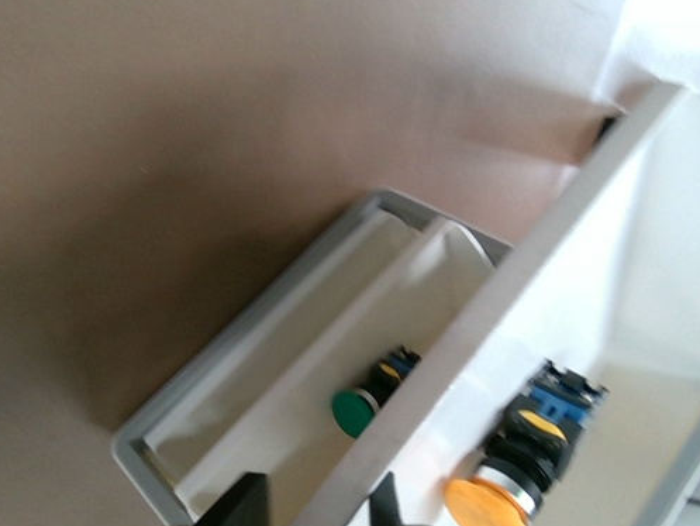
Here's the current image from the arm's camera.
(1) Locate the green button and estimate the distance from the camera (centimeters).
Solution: [354, 412], 37.9 cm
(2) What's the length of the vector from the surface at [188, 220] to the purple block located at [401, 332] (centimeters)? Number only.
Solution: Purple block not visible
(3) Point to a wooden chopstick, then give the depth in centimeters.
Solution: No wooden chopstick in this image
